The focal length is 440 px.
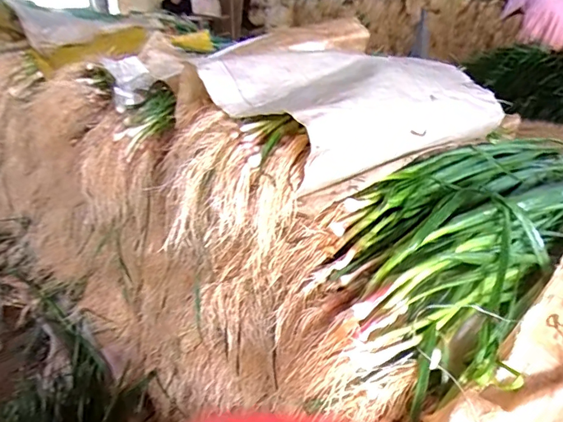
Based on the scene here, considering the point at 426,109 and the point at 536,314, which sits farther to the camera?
the point at 426,109

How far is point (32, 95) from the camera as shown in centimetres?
113.0

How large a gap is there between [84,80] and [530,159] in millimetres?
1041

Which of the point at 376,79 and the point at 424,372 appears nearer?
the point at 424,372

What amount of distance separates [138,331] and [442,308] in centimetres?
73.3

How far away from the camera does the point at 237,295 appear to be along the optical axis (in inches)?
21.81

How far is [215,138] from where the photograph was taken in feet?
1.909

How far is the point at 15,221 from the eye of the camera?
1.388m

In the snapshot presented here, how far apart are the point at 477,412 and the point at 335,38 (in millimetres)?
810

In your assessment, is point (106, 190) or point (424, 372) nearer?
point (424, 372)

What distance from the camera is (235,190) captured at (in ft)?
1.798

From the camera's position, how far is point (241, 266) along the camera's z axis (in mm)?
555

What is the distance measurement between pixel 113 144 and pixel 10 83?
76.6 cm

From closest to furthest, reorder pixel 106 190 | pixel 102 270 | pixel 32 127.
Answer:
pixel 106 190
pixel 102 270
pixel 32 127

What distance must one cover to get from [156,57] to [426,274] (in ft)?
3.543

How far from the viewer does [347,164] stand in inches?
22.72

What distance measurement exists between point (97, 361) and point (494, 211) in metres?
0.919

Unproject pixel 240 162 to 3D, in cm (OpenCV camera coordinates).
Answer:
(-5.2, -6.2, 55.5)

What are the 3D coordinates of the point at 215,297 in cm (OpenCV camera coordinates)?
(-8.5, 11.2, 56.3)

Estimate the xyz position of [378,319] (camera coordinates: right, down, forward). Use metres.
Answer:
(0.098, 0.110, 0.443)

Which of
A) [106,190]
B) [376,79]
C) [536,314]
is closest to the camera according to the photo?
[536,314]

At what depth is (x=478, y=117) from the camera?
797 millimetres

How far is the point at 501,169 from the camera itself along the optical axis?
1.998 feet
